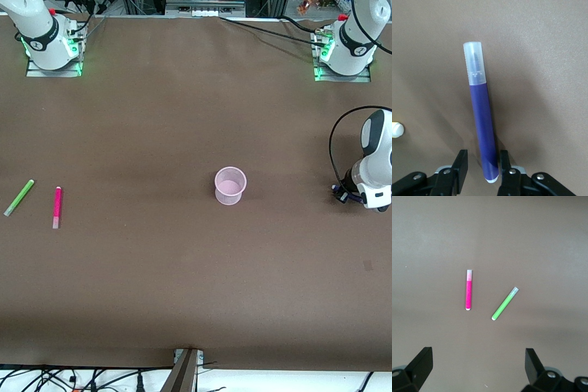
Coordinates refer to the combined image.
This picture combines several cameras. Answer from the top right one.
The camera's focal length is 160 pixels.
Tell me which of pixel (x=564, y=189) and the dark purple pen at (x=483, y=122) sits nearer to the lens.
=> Pixel (x=564, y=189).
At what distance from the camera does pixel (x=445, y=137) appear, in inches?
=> 6.3 inches.
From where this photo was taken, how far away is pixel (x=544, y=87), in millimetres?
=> 136 millimetres.
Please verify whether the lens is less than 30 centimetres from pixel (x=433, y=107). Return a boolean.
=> True
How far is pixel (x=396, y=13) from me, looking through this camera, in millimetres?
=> 143 millimetres.
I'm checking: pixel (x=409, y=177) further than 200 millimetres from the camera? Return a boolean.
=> False
